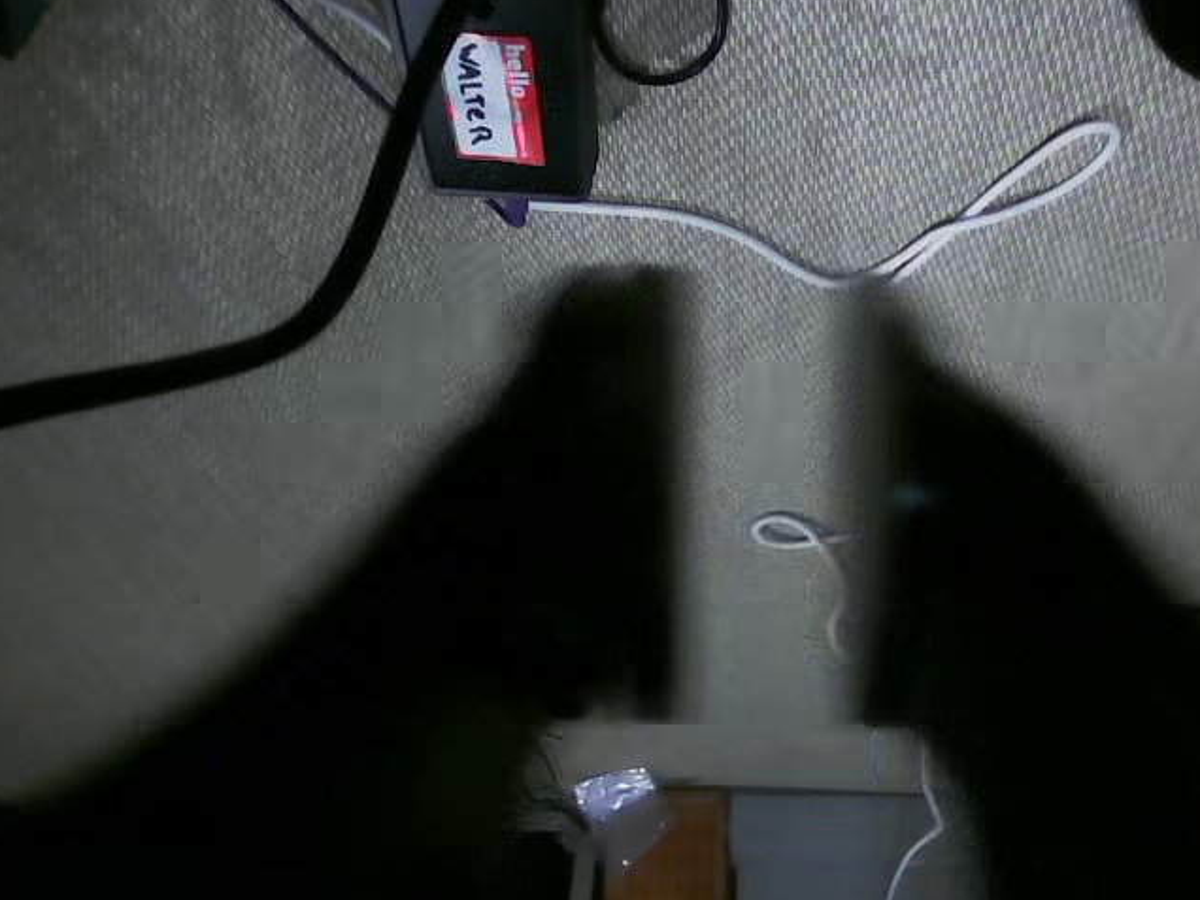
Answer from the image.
> width of the red name sticker? No need to be exact.
51 mm
> How far from the camera would you say the red name sticker is? No need to be exact.
566 mm
